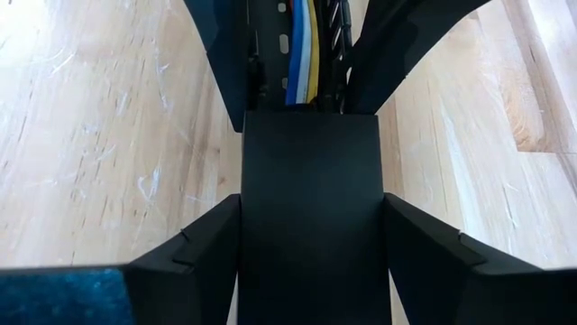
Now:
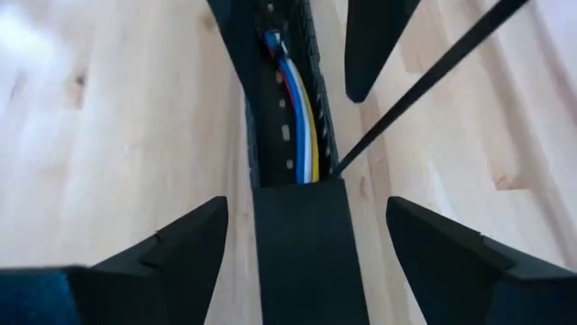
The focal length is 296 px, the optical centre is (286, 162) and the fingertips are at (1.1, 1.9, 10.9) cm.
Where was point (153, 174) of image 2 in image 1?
[104, 90]
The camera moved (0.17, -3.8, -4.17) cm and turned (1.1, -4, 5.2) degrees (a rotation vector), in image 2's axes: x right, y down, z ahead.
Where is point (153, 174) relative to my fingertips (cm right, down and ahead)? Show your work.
Match in image 1: (104, 90)
Lens distortion: small
Without the rotation = (104, 90) rotated by (-1.1, 4, -5.2) degrees = (127, 114)
Disparity in y = 114 − 174 = -60 px
Pixels from centre = 114 − 162 = -48 px
Depth = (focal length × move down − pixels from centre × move ahead) ÷ disparity = (296 × (-3.8) − (-48) × (-4.17)) ÷ (-60) = (-1124.8 − 200.16) ÷ (-60) = -1324.96 ÷ (-60) = 22.1 cm
Right of the camera = (x − centre x) × depth ÷ focal length = (153 − 286) × 22.1 ÷ 296 = -9.9 cm
Down from the camera = (y − centre y) × depth ÷ focal length = (174 − 162) × 22.1 ÷ 296 = 0.9 cm
Offset = (right, down, depth) − fingertips = (-9.9, 0.9, 22.1) − (1.1, 1.9, 10.9) = (-11.0, -1.0, 11.2) cm
If I closed now, would that point be between the fingertips? no
